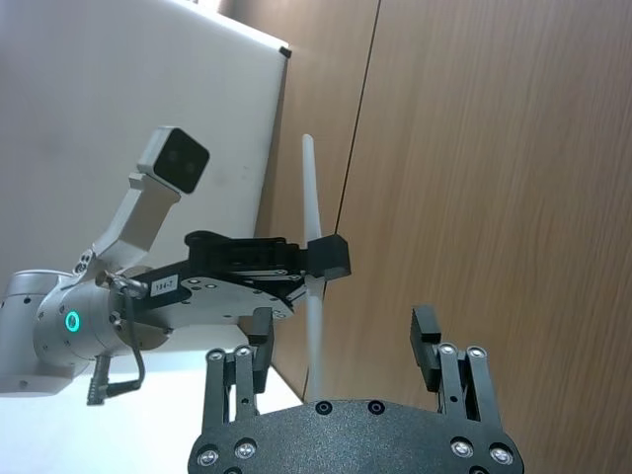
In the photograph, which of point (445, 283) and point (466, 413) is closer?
point (466, 413)

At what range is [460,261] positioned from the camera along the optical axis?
403 mm

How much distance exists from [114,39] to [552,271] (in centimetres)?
76.9

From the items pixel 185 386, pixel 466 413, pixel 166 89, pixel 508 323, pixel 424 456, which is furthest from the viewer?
pixel 166 89

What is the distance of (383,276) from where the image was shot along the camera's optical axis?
50.5cm

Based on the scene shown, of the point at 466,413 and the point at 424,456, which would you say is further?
the point at 466,413

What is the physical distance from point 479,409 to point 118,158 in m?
0.770

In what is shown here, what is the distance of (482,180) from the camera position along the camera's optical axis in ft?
1.278

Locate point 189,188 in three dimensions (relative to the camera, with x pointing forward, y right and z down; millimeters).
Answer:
(306, -102, -39)

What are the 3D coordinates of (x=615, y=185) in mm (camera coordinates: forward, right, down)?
(288, 223, -39)

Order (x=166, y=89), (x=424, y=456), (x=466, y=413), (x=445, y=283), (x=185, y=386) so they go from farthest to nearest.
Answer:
(x=166, y=89) → (x=185, y=386) → (x=445, y=283) → (x=466, y=413) → (x=424, y=456)

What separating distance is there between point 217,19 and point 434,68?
0.502 m

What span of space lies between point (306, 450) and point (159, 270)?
154 mm

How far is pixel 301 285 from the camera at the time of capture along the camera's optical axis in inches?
8.28

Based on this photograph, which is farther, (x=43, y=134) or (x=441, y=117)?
(x=43, y=134)

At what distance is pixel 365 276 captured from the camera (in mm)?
538

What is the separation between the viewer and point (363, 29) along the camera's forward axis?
1.959ft

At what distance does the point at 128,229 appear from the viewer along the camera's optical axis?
283mm

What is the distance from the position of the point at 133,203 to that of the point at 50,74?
553 millimetres

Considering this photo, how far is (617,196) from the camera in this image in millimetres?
285

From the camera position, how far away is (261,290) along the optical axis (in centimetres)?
20.2

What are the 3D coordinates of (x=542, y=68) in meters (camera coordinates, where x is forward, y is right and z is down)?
(0.346, 0.203, -0.152)

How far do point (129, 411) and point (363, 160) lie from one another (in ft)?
1.585
